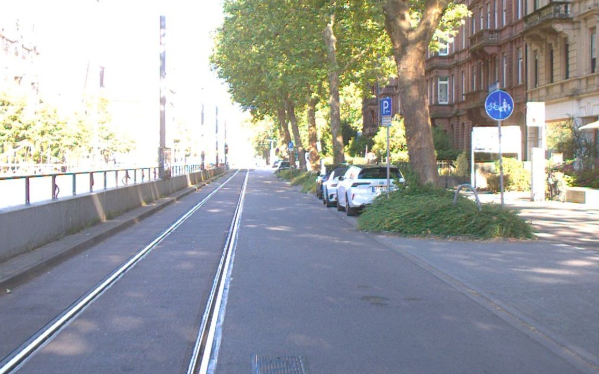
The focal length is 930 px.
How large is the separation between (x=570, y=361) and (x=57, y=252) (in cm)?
842

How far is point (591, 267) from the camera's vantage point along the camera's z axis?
12754 millimetres

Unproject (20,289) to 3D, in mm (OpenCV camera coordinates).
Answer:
(-3250, 1136, 10850)

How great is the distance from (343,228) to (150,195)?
38.6 ft

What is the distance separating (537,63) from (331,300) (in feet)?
149

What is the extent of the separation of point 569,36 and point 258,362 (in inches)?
1685

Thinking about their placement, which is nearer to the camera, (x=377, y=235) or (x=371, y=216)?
(x=377, y=235)

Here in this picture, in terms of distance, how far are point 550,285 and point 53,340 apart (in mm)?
6099

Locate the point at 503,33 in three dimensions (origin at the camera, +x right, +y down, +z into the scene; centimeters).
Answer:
(1303, -937, 5969)

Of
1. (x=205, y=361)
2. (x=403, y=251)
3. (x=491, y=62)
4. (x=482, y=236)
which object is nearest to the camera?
(x=205, y=361)

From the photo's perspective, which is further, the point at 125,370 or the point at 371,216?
the point at 371,216

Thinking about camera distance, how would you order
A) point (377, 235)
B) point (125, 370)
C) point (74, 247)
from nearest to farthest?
1. point (125, 370)
2. point (74, 247)
3. point (377, 235)

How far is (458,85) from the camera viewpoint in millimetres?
73451

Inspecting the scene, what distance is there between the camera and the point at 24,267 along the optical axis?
11.8m

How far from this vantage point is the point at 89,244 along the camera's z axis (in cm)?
1638

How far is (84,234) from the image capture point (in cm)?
1694

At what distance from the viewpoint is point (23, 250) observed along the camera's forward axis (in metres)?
13.7

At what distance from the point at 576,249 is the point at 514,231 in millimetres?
2786

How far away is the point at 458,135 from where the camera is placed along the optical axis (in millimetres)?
73554

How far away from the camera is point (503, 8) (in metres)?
60.4

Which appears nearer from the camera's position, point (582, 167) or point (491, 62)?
point (582, 167)

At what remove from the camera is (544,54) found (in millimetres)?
51469

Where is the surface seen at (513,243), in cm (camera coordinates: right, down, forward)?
(376, 96, 1665)
